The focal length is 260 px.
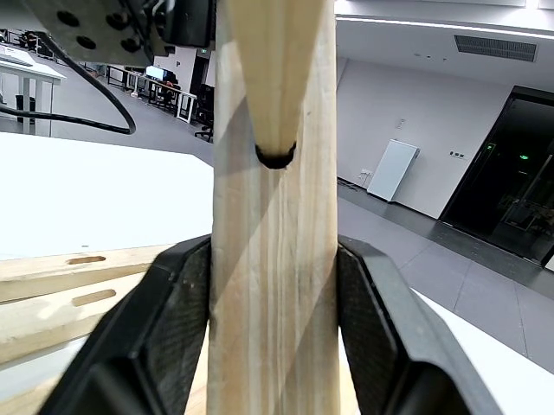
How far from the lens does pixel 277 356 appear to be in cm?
8.2

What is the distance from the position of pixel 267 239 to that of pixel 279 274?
0.46 inches

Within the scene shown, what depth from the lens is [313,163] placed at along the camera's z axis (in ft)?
0.285

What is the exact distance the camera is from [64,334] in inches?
7.14

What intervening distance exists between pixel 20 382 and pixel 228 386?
0.159 meters

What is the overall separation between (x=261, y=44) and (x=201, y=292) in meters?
0.067

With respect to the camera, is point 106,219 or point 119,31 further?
point 106,219

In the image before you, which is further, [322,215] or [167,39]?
[167,39]

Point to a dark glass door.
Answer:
(510,174)

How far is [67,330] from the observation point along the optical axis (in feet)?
0.600

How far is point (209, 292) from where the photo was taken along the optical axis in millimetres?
88

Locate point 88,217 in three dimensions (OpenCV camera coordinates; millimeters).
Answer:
(-240, -6, 337)

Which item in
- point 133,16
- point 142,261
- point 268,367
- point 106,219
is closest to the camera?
point 268,367

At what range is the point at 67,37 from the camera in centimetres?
11.8

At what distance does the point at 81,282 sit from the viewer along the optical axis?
219 mm

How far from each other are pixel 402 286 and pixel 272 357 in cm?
4.6

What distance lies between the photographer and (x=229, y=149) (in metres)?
0.086

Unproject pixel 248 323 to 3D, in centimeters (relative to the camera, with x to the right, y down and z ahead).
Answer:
(-0.9, 3.2, 8.3)
